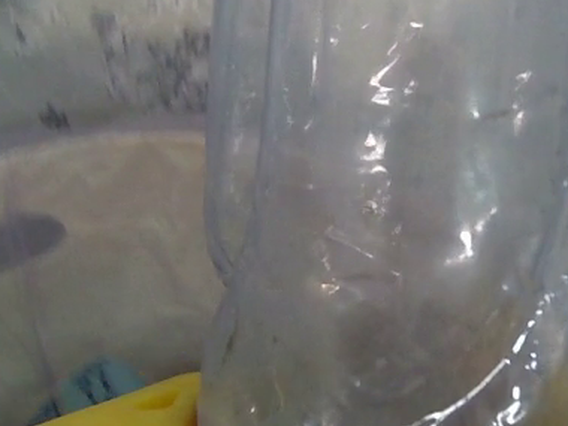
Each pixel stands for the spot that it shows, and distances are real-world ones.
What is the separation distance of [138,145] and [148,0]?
56mm

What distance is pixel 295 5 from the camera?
104 millimetres

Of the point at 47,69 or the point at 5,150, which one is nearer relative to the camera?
the point at 5,150

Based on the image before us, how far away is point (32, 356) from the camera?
28.2cm

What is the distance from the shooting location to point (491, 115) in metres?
0.106

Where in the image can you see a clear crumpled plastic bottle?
(405,199)

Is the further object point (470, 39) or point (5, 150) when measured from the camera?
point (5, 150)

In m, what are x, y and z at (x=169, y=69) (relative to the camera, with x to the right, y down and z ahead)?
(-0.047, -0.060, 0.250)

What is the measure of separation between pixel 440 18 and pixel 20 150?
16.5 centimetres

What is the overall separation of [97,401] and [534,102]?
0.700ft

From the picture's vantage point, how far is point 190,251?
0.266m

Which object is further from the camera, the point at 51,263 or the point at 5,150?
the point at 51,263

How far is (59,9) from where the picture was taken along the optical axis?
22.5cm

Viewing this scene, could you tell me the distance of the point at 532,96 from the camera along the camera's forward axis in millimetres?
104

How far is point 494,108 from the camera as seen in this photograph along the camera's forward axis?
10.5 centimetres

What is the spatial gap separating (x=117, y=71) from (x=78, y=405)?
5.43 inches

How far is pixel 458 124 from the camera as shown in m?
0.107

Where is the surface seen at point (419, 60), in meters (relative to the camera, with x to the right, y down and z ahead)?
(0.025, -0.028, 0.106)
